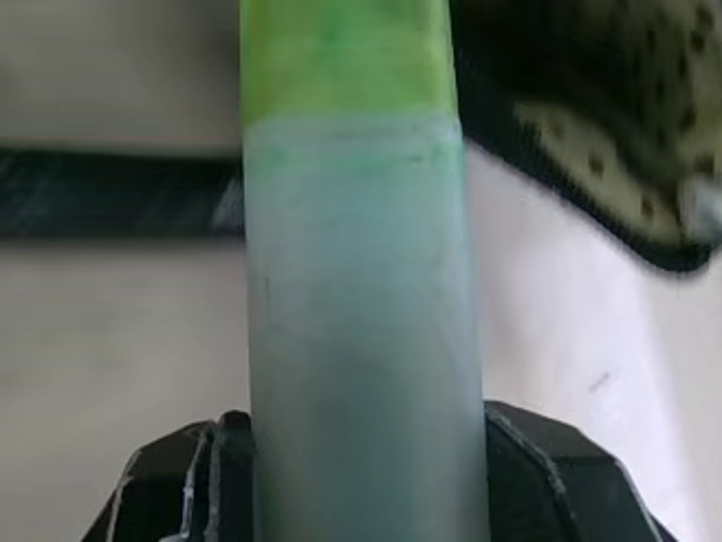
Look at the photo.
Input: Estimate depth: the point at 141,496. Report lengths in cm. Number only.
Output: 7.0
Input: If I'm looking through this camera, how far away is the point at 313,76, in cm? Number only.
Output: 9.3
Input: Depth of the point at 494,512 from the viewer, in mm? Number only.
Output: 84
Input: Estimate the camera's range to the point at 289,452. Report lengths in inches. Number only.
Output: 3.3
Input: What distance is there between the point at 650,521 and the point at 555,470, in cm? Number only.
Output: 0.8
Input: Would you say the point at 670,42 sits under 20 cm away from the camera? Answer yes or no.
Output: Yes.
